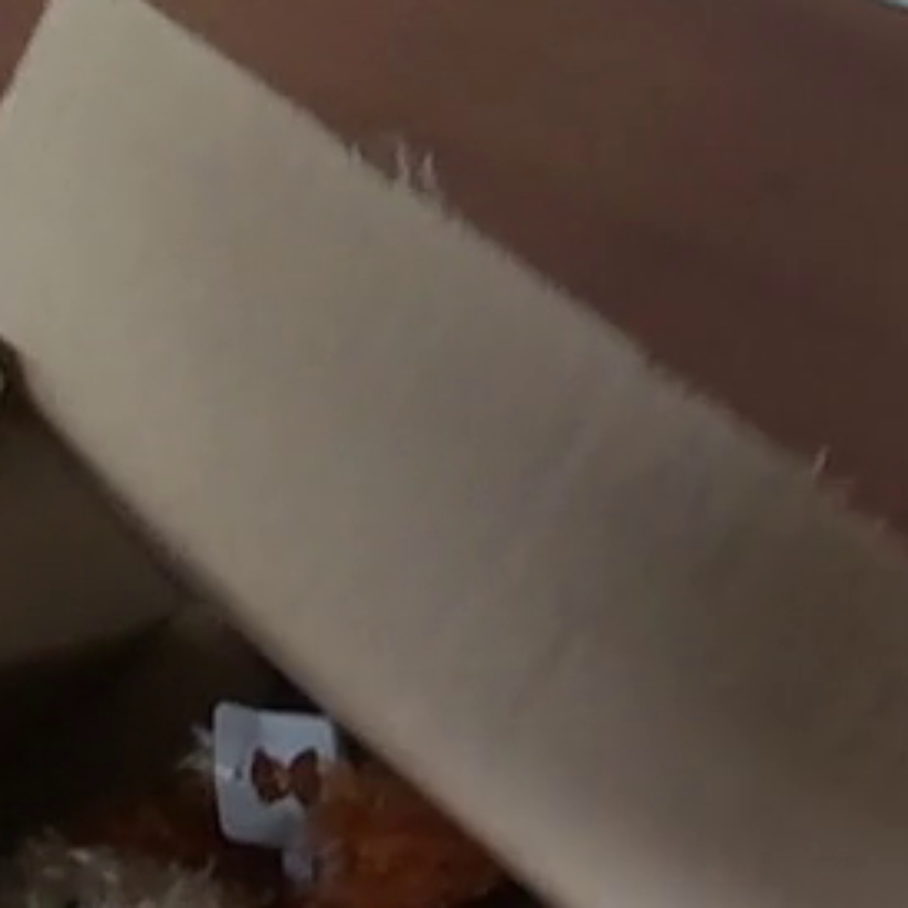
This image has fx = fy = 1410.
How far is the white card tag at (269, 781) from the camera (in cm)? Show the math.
Physical size ~ 2.9 cm
Opposite edges: (259, 846), (280, 715)
Size in pixels = sqrt((280 - 259)**2 + (846 - 715)**2) = 133 px
Depth = focal length * physical size / size in pixels = 1410 * 2.9 / 133 = 30.7 cm
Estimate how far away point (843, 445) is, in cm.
37.6
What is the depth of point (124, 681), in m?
0.367
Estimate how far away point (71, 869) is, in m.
0.274
